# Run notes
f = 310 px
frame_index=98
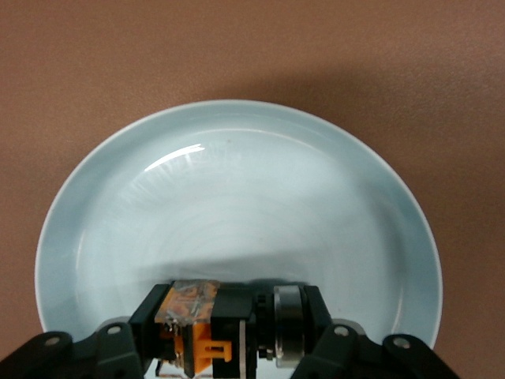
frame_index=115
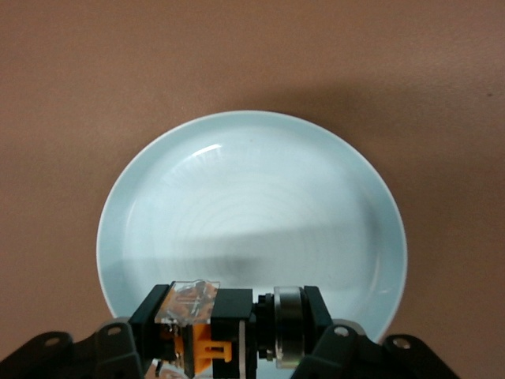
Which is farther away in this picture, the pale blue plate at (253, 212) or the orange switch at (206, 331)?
The pale blue plate
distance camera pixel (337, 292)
19.7cm
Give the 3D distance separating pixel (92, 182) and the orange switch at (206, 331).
12.7cm
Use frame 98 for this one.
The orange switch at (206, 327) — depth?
12.2cm
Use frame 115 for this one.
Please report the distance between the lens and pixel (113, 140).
18.7cm
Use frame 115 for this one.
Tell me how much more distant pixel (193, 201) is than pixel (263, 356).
6.4cm
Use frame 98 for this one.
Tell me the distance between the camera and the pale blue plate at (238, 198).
14.3cm
